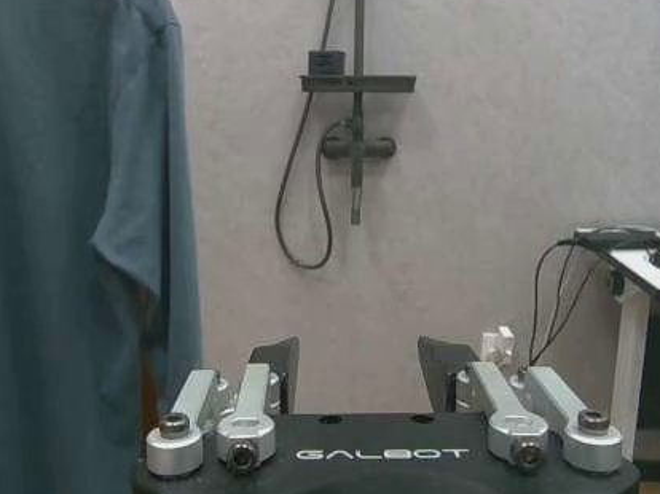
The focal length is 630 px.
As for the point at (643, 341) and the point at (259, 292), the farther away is the point at (259, 292).
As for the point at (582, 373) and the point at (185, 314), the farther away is the point at (582, 373).
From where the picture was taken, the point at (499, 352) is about 1.74 meters away.
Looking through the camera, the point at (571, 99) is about 1.58 meters away.
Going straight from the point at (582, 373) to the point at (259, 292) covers 0.92 meters.
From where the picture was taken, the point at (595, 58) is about 1.55 meters away.
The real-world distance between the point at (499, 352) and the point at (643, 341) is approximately 0.39 meters.
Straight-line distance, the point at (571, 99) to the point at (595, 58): 0.12 meters.
